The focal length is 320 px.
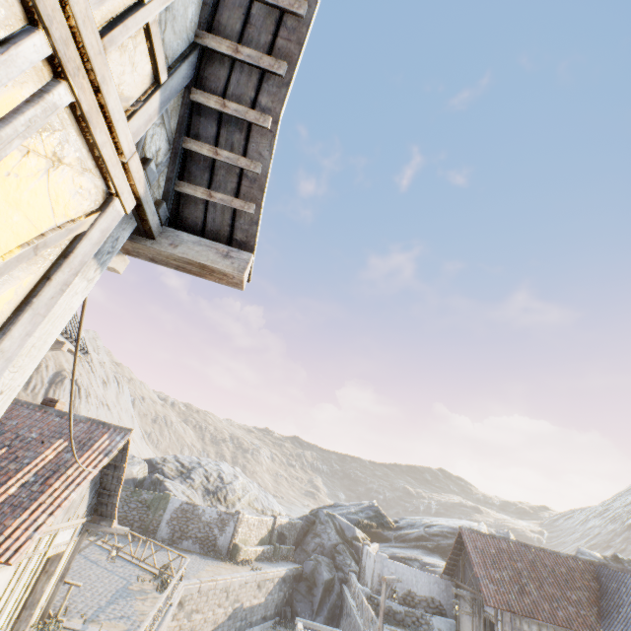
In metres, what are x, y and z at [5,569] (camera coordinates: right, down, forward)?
(-7.65, 6.26, 7.79)

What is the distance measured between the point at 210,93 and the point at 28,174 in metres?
1.62

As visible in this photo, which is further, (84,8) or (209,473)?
(209,473)

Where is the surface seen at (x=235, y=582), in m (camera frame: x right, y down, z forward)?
(-5.13, 17.01, 20.12)

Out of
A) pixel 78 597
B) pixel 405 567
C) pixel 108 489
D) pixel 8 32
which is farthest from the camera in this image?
pixel 405 567

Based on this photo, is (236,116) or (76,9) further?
(236,116)

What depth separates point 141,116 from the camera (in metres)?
2.02

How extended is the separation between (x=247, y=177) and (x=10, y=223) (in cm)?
168

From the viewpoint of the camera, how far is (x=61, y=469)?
8547 mm

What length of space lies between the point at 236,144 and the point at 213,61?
2.00 feet

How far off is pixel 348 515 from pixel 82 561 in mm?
26638

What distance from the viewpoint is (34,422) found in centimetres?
969

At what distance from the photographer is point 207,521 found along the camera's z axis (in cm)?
2503

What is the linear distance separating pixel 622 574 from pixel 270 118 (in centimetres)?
2686

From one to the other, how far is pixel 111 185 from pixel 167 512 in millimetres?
29825

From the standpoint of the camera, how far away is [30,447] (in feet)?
29.4

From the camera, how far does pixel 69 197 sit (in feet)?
5.78

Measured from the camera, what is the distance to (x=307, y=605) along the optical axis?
82.5 ft

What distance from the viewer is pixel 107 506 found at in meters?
11.4

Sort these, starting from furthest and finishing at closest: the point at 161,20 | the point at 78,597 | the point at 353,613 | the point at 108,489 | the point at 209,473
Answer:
the point at 209,473
the point at 353,613
the point at 78,597
the point at 108,489
the point at 161,20

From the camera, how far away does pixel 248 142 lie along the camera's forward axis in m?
2.64

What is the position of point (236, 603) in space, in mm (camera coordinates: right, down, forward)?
(-5098, 18524, 20266)

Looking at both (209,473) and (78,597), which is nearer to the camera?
(78,597)
